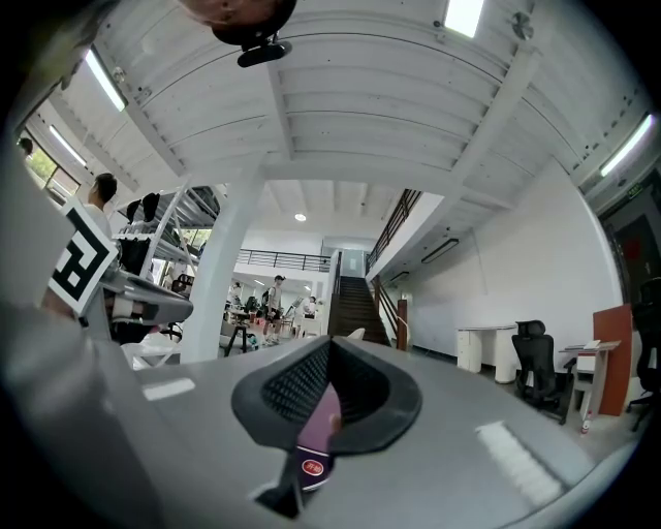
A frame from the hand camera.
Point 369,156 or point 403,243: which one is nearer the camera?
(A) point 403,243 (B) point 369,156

(B) point 369,156

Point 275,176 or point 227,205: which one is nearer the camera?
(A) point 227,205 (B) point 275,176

(A) point 227,205

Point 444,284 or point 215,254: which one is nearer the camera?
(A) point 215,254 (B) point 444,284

(A) point 215,254

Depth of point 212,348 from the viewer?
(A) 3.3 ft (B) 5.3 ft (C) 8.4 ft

(A) 3.3 ft

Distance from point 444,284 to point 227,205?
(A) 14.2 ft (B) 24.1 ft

(A) 14.2 ft

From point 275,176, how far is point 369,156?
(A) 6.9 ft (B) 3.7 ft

(B) 3.7 ft

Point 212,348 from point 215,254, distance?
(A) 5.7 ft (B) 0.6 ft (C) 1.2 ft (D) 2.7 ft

(D) 2.7 ft

